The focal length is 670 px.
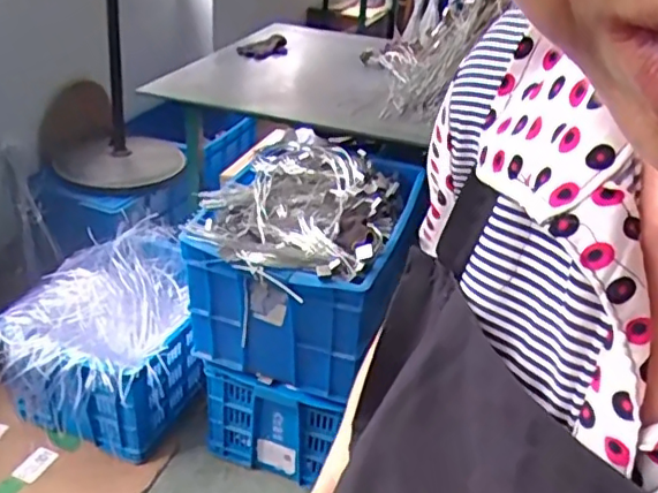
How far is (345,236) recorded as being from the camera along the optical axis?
1.312m

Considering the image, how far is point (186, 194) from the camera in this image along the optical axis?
2.265 metres

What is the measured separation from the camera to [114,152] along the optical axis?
7.037ft

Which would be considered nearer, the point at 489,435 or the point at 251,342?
the point at 489,435

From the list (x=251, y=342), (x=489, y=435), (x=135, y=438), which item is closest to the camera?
(x=489, y=435)

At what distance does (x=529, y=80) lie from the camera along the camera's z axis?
0.854 feet

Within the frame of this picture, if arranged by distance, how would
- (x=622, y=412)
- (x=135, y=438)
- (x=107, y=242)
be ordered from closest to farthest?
(x=622, y=412) → (x=135, y=438) → (x=107, y=242)

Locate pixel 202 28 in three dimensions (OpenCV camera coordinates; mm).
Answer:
(-446, -768, 2344)

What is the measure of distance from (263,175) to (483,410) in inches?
49.39

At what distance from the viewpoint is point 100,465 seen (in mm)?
1642

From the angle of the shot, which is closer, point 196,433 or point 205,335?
point 205,335

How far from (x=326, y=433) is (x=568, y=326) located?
4.354 ft

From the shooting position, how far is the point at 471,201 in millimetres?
281

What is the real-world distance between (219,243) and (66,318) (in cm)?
52.3

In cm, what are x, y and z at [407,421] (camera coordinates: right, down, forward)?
(3.3, 7.4, 28.2)

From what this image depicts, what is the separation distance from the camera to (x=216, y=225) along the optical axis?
4.377 feet

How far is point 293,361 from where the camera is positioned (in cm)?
141.3

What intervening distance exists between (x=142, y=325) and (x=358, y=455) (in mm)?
1433

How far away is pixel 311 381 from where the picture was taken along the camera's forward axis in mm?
1424

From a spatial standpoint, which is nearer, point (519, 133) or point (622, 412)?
point (622, 412)

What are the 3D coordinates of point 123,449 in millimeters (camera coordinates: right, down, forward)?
(-506, 502, 1643)

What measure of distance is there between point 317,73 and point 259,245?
1.008 metres

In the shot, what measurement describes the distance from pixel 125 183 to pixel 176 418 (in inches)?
34.16
